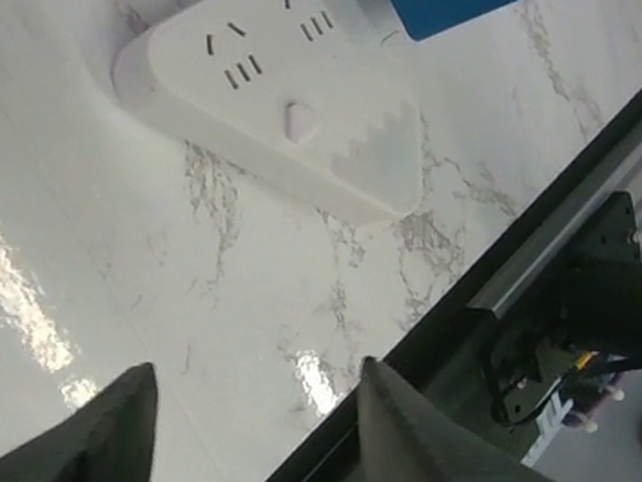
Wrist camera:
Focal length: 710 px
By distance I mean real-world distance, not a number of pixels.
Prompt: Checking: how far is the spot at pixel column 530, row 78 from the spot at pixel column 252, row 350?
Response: I'd say 10 in.

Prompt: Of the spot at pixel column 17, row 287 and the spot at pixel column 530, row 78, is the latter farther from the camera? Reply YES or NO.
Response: YES

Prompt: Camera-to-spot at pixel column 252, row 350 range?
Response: Roughly 13 in from the viewpoint.

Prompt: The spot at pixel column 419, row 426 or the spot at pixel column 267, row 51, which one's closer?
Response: The spot at pixel column 419, row 426.

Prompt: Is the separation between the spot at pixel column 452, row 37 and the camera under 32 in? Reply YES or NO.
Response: YES

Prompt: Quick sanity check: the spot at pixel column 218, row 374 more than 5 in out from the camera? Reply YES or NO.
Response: YES

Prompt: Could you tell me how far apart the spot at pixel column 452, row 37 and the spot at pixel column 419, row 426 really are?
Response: approx 13 in

